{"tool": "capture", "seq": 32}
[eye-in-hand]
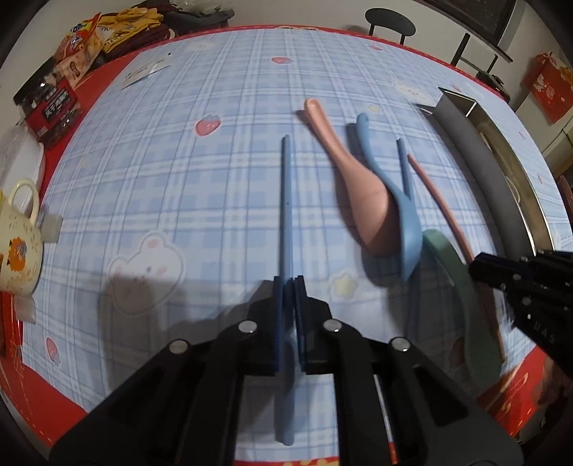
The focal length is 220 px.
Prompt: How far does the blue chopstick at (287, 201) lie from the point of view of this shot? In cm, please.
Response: Estimated at 15.2 centimeters.

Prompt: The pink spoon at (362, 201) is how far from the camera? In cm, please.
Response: It's 13.6 centimeters away.

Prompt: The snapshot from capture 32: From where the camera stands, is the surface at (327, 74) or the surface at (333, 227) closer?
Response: the surface at (333, 227)

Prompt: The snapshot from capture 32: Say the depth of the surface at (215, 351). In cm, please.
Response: Around 6.0 centimeters.

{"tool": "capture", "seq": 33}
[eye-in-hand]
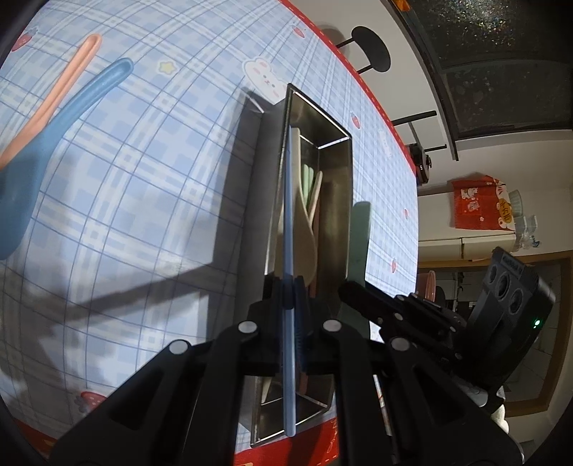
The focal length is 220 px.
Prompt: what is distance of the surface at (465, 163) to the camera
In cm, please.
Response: That's 131.0 centimeters.

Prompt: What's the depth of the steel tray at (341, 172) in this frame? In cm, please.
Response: Roughly 21.3 centimeters from the viewpoint.

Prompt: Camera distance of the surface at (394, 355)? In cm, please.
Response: Roughly 6.1 centimeters from the viewpoint.

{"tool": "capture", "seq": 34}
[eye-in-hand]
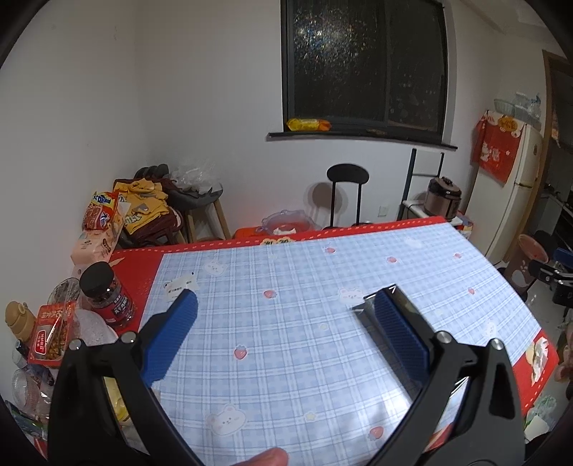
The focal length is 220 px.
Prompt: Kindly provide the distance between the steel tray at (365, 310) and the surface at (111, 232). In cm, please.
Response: I get 81.2 centimeters.

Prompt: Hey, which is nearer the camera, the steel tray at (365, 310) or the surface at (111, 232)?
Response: Pretty sure it's the steel tray at (365, 310).

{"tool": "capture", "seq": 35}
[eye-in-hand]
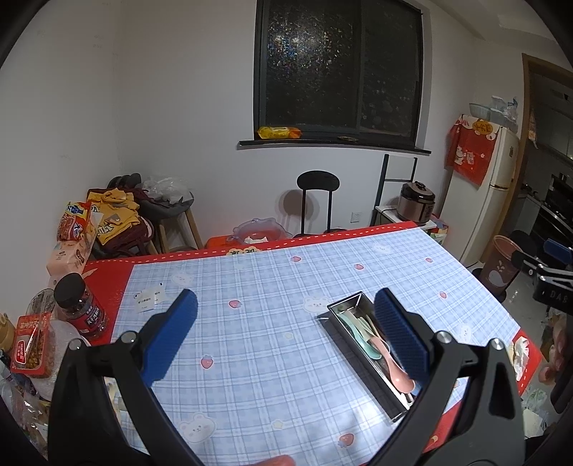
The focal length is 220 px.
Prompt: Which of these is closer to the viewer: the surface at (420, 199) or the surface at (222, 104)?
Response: That's the surface at (222, 104).

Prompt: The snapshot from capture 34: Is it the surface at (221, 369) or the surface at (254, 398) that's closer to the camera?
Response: The surface at (254, 398) sits closer.

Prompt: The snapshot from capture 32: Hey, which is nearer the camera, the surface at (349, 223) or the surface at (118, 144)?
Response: That's the surface at (349, 223).

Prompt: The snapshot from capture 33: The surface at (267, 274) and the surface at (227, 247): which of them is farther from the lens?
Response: I think the surface at (227, 247).

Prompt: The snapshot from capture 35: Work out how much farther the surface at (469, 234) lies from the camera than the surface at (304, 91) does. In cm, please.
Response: 24.3 centimeters behind.

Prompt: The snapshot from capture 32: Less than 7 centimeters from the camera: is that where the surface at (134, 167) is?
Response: no

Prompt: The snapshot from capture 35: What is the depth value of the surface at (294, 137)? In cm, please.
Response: Estimated at 123.3 centimeters.

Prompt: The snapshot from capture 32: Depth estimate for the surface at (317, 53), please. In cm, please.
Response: I'd say 25.3 centimeters.

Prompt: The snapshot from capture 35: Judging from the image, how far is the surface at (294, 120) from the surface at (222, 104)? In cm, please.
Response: Roughly 47.8 centimeters.

